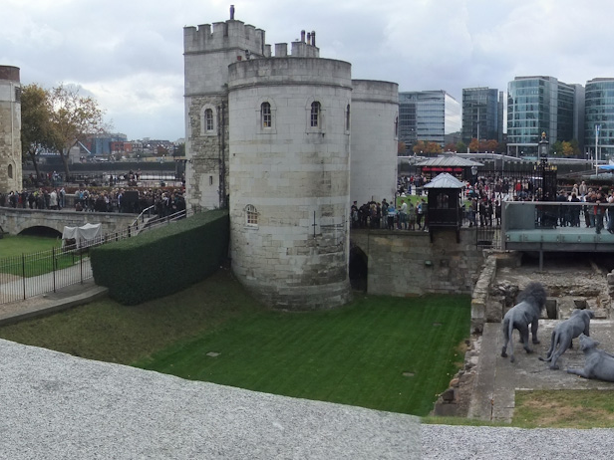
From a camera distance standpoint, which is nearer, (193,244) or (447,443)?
(447,443)

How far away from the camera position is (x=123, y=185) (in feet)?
186

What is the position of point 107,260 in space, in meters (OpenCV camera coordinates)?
(-5.94, 0.90, 24.93)

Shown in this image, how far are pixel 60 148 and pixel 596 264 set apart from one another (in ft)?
161

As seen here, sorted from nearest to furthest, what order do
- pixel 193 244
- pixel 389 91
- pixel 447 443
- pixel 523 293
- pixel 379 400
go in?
1. pixel 447 443
2. pixel 523 293
3. pixel 379 400
4. pixel 193 244
5. pixel 389 91

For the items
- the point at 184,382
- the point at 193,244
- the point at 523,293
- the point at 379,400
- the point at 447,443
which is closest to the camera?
the point at 447,443

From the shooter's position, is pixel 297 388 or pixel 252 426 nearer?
pixel 252 426

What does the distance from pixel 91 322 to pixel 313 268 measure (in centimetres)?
881

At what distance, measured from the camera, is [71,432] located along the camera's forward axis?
7.33m

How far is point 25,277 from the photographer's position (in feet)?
90.3

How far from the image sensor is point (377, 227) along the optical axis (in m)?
33.8

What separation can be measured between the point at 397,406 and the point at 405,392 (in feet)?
4.29

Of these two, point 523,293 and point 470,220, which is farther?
point 470,220

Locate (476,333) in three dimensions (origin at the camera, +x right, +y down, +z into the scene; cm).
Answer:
(395, 240, 1944)

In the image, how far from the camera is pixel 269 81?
28786mm

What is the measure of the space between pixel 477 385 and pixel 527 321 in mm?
1994

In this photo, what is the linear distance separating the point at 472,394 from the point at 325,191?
16161mm

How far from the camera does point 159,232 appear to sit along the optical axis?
90.8ft

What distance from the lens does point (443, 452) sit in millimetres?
7058

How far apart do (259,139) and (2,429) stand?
22.1m

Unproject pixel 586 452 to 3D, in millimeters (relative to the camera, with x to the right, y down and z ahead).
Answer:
(2350, 1872, 7027)

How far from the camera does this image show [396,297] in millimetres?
32987

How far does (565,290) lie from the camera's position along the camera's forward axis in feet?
71.4
